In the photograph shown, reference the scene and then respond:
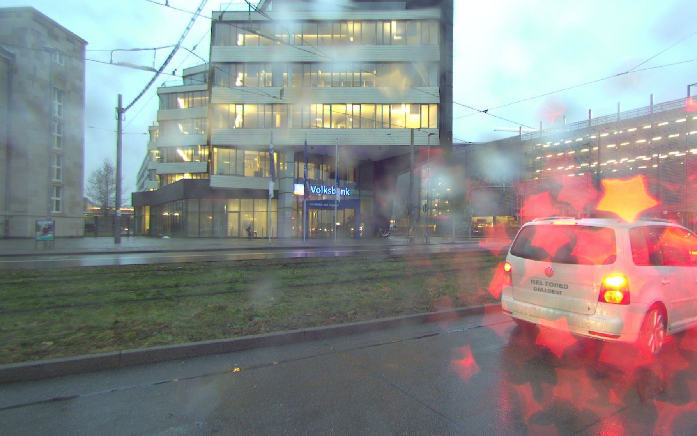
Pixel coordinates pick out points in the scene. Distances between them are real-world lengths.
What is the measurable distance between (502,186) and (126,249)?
3603cm

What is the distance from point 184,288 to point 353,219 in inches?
1242

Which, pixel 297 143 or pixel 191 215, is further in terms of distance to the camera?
pixel 191 215

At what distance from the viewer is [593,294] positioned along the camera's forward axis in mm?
4364

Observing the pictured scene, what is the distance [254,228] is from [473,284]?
32191mm

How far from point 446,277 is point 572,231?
16.1 ft

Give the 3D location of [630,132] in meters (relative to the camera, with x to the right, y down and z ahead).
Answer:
(53.35, -15.52, 72.40)

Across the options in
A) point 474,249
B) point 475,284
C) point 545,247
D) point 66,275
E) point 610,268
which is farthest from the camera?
point 474,249

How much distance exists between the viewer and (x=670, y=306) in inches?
187

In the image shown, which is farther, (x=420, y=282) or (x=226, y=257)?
(x=226, y=257)

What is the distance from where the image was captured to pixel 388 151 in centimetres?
3878

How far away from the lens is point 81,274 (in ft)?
32.6

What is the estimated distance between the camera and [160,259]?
13.0 meters

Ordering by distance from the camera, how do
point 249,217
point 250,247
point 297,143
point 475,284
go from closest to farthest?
point 475,284
point 250,247
point 297,143
point 249,217

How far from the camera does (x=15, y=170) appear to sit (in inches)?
1058

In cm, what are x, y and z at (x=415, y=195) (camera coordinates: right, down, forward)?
(811, -255, 4631)

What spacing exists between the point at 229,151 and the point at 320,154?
29.9ft

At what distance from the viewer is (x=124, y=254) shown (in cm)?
1543

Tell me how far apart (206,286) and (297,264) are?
5.08 meters

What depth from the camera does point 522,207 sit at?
151 feet

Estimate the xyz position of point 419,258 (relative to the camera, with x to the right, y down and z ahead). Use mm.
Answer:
(2857, 1556, 15386)

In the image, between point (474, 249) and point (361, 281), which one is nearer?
point (361, 281)

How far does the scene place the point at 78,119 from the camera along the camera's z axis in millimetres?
31396
